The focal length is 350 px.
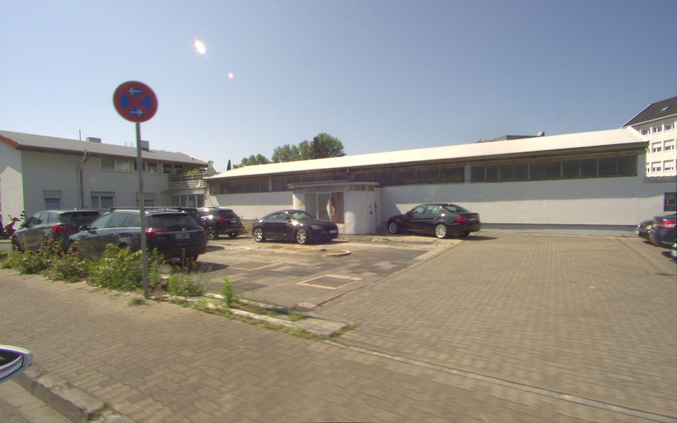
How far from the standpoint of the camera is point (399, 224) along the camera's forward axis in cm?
1637

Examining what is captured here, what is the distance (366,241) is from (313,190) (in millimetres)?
5070

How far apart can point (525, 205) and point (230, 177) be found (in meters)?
19.1

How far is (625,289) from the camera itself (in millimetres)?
6233

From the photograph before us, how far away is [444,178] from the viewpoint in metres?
17.6

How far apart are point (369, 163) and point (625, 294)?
1533 centimetres

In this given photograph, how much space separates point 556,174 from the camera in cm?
1508

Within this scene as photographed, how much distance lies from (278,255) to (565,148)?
42.0ft

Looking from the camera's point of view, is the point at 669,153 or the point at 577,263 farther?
the point at 669,153

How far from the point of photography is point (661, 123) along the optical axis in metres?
57.2

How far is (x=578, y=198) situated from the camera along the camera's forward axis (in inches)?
576

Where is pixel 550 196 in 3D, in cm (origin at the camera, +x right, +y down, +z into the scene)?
(929, -89, 1515)

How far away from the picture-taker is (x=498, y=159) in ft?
53.4

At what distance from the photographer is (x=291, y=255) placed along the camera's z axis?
1107cm

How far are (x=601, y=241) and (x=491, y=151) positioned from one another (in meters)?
6.25

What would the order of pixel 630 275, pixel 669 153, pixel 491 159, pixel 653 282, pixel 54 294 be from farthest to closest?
pixel 669 153 > pixel 491 159 > pixel 630 275 > pixel 653 282 > pixel 54 294

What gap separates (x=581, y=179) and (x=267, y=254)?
13.2 m

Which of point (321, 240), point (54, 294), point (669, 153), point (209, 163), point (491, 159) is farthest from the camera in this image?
point (669, 153)

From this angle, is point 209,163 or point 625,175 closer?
point 625,175

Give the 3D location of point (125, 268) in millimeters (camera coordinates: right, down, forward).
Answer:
(-3821, 868, 6194)

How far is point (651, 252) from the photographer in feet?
34.4

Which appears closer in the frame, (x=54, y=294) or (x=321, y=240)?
(x=54, y=294)

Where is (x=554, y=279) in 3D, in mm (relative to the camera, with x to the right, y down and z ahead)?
(4410, 1209, 7100)
